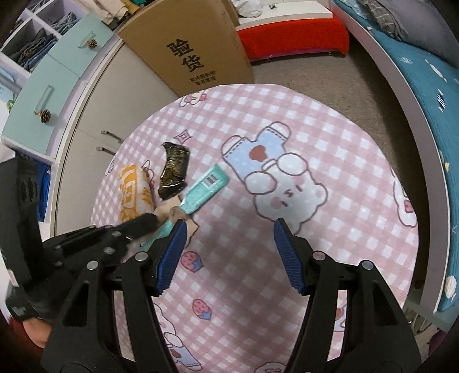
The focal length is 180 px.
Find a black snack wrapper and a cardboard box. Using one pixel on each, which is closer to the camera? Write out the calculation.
Black snack wrapper: pixel (172, 183), depth ≈ 21.8 cm
Cardboard box: pixel (188, 42), depth ≈ 62.7 cm
Depths: 21.8 < 62.7
Answer: black snack wrapper
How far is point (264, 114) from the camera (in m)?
0.21
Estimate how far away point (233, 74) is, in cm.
86.1
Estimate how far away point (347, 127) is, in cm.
16.6
